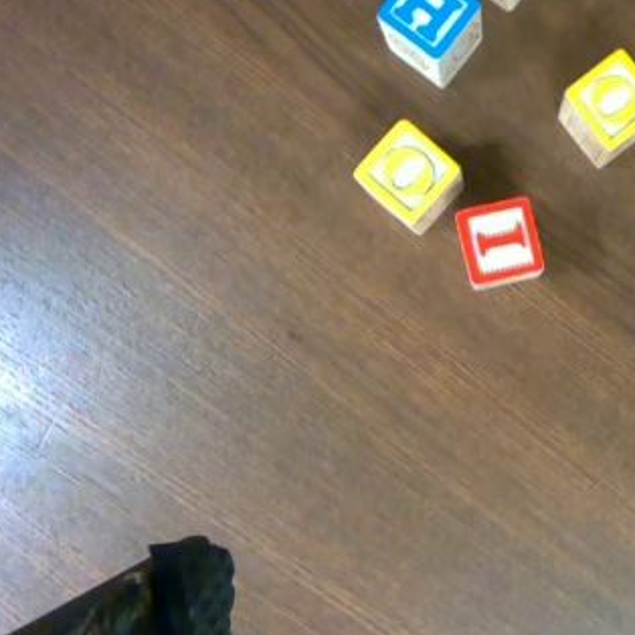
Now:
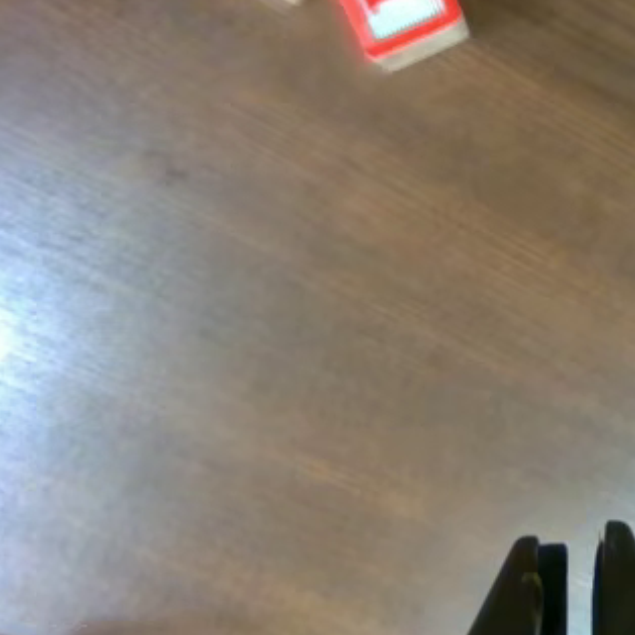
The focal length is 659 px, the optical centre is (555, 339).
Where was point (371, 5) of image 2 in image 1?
[481, 250]
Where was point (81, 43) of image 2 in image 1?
[255, 234]
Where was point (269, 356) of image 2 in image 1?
[327, 493]
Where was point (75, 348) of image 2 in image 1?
[167, 461]
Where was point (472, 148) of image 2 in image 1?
[526, 354]
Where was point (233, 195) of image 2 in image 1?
[335, 359]
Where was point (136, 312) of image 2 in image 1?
[228, 439]
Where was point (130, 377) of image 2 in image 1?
[204, 492]
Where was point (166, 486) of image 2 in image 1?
hidden
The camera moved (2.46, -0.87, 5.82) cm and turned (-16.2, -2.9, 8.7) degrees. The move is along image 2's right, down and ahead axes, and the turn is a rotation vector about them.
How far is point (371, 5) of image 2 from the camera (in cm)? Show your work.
Same point in image 1: (481, 250)
Lens distortion: small
Without the rotation = (481, 250) rotated by (16.2, 2.9, -8.7) degrees = (482, 60)
Parallax in x = 482 - 371 = 111 px
Pixels from centre = 482 - 555 = -73 px
Depth = (focal length × move right - pixels from centre × move ahead) / parallax = (659 × 2.46 - (-73) × 5.82) / 111 = (1621.14 - (-424.86)) / 111 = 2046 / 111 = 18.4 cm
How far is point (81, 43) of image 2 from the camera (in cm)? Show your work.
Same point in image 1: (255, 234)
Lens distortion: too large to triangulate
Depth by eye ≈ 20.5 cm
